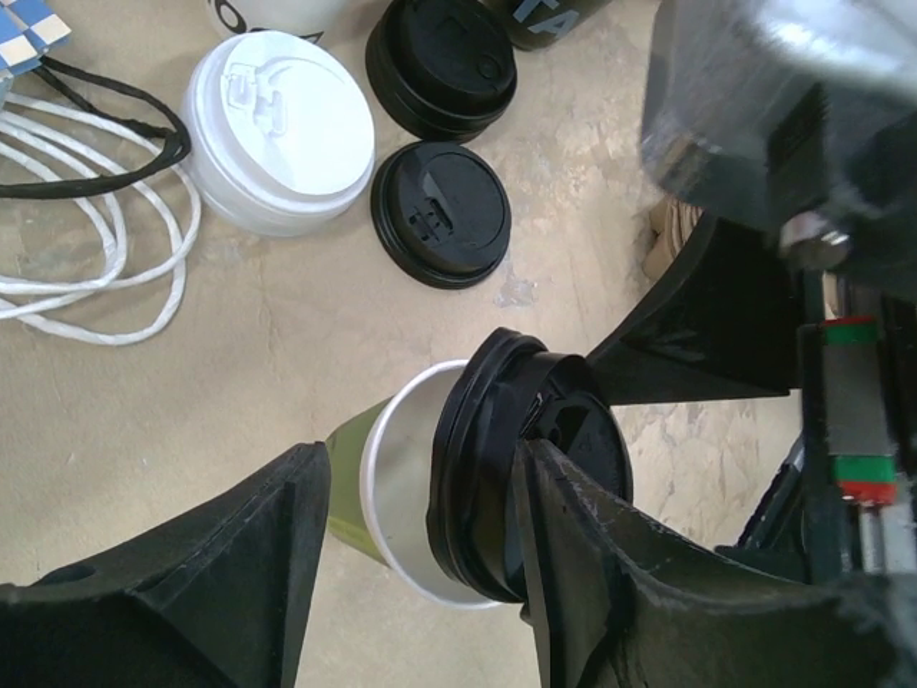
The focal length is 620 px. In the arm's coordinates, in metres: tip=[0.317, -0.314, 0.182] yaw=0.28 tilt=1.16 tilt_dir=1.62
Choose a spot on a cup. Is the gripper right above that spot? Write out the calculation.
Cup: pixel (381, 443)
Where the gripper would land: (267, 486)
Error right in the image ≈ 0.013 m
Error up in the image ≈ 0.009 m
Image right, in the arm's axes = (cos(yaw), sin(yaw)) = (cos(0.28), sin(0.28)) = (0.961, 0.276)
Image up, in the arm's axes = (-sin(yaw), cos(yaw)) = (-0.276, 0.961)
Move = error right * image right + error up * image up = 0.013 * (0.961, 0.276) + 0.009 * (-0.276, 0.961) = (0.010, 0.012) m
New position = tip + move = (0.317, -0.314) + (0.010, 0.012) = (0.327, -0.302) m
Distance to move = sqrt(0.010^2 + 0.012^2) = 0.016 m
Lined up (within 0.02 m)? 0.016 < 0.02, so yes
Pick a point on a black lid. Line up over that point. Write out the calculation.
Black lid: pixel (440, 207)
Where the gripper would land: (267, 486)
Error right in the image ≈ 0.080 m
Error up in the image ≈ 0.158 m
Image right, in the arm's axes = (cos(yaw), sin(yaw)) = (cos(0.28), sin(0.28)) = (0.961, 0.276)
Image up, in the arm's axes = (-sin(yaw), cos(yaw)) = (-0.276, 0.961)
Move = error right * image right + error up * image up = 0.080 * (0.961, 0.276) + 0.158 * (-0.276, 0.961) = (0.033, 0.174) m
New position = tip + move = (0.317, -0.314) + (0.033, 0.174) = (0.350, -0.140) m
Distance to move = sqrt(0.033^2 + 0.174^2) = 0.177 m
Lined up already (within 0.02 m)? 0.177 >= 0.02, so no
